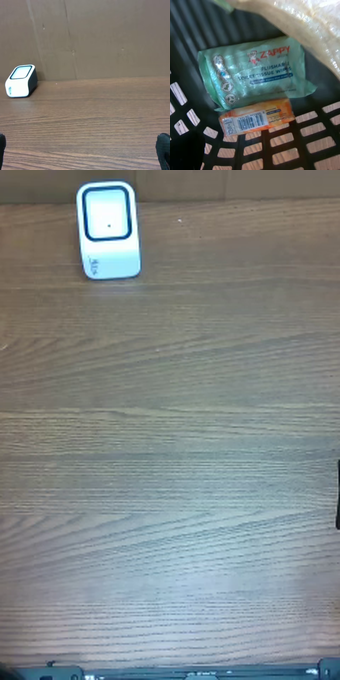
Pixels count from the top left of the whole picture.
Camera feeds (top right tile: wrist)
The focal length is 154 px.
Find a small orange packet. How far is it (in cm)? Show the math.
Position in the image: (256, 118)
Edges: (221, 126), (291, 109)
Span in pixels = sqrt((291 - 221)**2 + (126 - 109)**2) = 72 px
Physical span ~ 7.4 cm
Distance = focal length * physical span / span in pixels = 154 * 7.4 / 72 = 15.8 cm
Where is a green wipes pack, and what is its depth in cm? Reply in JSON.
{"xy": [255, 71], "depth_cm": 17.0}
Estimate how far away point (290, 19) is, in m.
0.139
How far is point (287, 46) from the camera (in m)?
0.167
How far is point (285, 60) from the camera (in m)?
0.169
